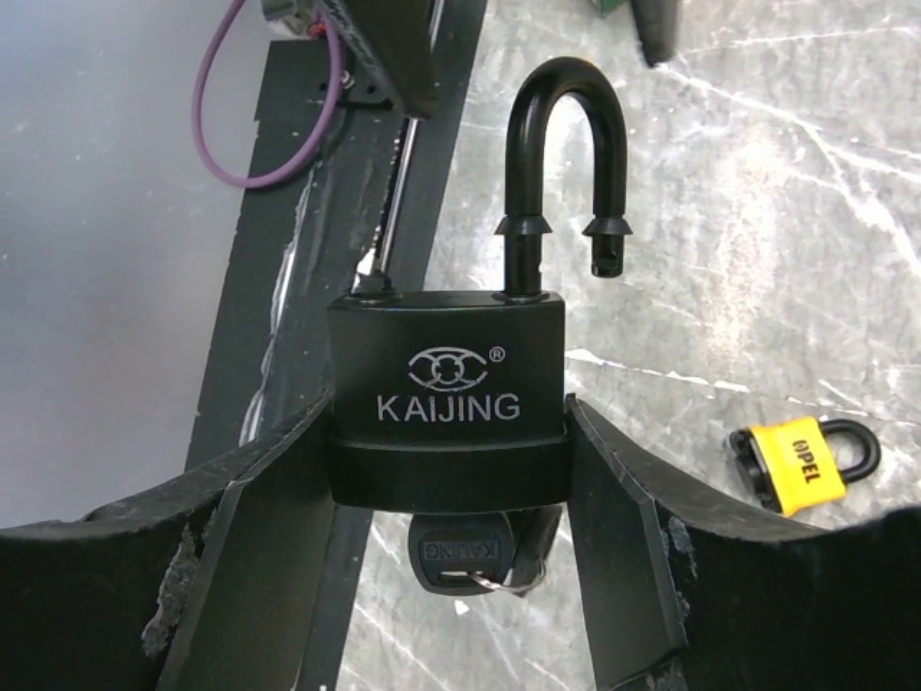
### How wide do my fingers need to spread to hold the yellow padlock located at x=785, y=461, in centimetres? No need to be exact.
about 4 cm

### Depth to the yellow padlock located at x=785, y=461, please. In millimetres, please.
about 294 mm

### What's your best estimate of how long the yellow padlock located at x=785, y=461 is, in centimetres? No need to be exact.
about 7 cm

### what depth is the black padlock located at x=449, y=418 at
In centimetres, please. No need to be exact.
about 12 cm

